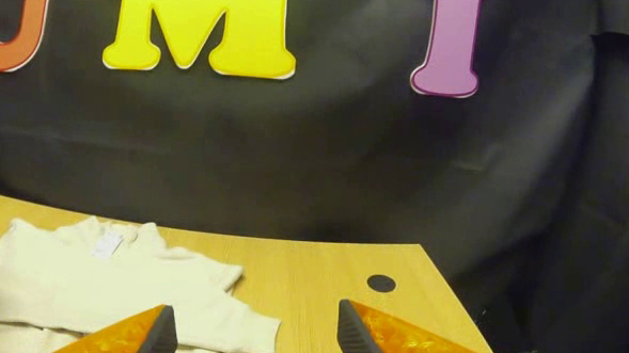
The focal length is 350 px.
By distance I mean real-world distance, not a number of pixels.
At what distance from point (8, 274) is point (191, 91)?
0.501 m

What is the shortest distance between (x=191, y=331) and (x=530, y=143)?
813mm

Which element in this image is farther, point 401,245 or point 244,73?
point 401,245

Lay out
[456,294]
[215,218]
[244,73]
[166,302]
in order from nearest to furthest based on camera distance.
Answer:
[166,302]
[244,73]
[215,218]
[456,294]

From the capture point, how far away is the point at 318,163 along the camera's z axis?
26.53 inches

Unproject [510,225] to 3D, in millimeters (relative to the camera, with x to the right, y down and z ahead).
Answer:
(525, 153, 792)

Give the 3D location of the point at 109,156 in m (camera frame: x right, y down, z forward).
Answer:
(-0.419, -0.043, 0.613)

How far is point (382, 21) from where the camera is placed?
57.4cm

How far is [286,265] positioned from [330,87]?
385 mm

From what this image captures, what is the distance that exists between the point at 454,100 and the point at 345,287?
46.4cm

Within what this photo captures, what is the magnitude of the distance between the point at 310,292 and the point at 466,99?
0.525m

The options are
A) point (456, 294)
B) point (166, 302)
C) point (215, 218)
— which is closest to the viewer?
point (166, 302)

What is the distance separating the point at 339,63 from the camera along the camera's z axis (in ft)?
1.955

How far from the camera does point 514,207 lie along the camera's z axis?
0.771 meters

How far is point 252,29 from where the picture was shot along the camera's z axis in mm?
552

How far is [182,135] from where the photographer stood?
0.616 meters

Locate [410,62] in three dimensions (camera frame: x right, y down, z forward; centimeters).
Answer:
(19.3, -24.3, 61.0)

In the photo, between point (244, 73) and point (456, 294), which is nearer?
point (244, 73)

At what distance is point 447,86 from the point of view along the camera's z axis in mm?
637

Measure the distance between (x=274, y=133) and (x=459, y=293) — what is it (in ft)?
2.391

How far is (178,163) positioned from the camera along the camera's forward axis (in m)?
0.639

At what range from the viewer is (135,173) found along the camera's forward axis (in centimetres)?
63.5

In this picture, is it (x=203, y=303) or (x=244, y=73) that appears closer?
(x=203, y=303)
